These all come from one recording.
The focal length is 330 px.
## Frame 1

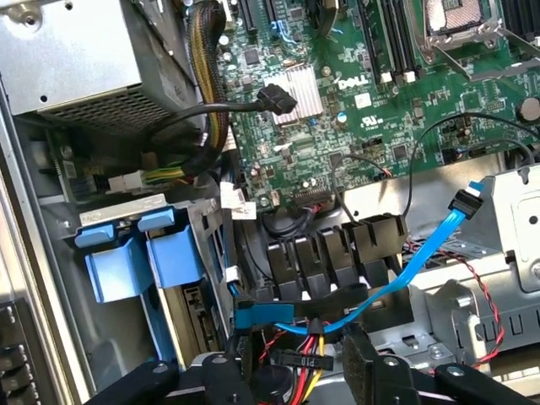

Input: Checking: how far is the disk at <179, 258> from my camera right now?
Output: about 169 mm
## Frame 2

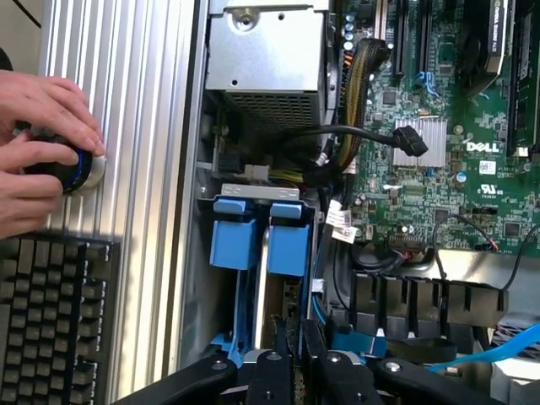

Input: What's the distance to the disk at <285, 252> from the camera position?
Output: about 183 mm
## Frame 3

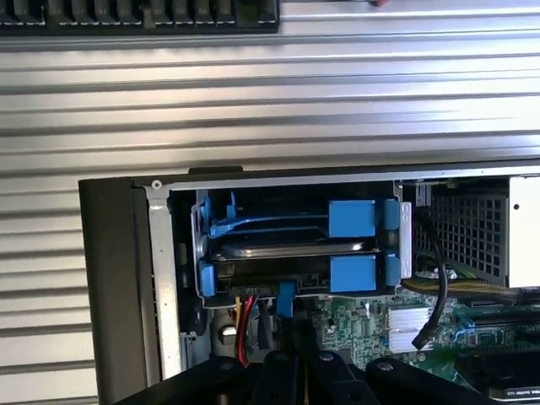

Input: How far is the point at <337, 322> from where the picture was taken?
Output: about 335 mm
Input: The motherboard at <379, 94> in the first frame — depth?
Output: about 299 mm
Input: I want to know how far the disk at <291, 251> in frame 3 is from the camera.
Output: about 194 mm
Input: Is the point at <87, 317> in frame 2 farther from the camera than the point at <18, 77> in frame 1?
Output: yes
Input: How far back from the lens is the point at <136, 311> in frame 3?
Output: about 172 mm
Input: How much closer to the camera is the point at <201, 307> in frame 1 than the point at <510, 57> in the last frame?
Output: 172 mm
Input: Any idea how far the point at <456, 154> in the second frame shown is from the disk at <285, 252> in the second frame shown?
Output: about 210 mm
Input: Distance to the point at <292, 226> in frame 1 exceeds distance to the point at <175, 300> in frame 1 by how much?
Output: about 120 mm
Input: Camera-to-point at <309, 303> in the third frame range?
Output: about 333 mm
